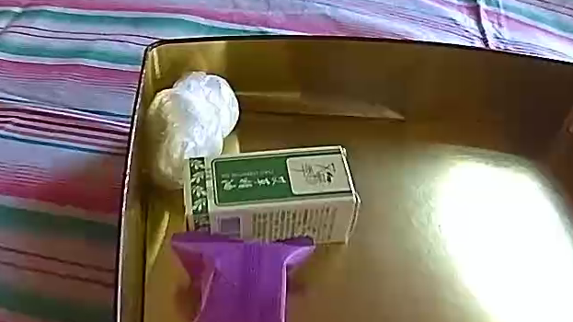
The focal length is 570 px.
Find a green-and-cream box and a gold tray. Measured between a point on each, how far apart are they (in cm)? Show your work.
Green-and-cream box: pixel (286, 191), depth ≈ 22.8 cm
Gold tray: pixel (542, 300), depth ≈ 24.3 cm
Difference across the image ≈ 13.8 cm
Depth difference = 24.3 − 22.8 = 1.5 cm
Total distance = √(difference across the image² + depth difference²) = √(13.8² + 1.5²) = 13.9 cm
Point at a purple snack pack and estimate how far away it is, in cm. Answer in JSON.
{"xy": [240, 279], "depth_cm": 20.2}
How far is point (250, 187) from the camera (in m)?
0.23
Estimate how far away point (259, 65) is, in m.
0.29
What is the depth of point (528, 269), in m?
0.26
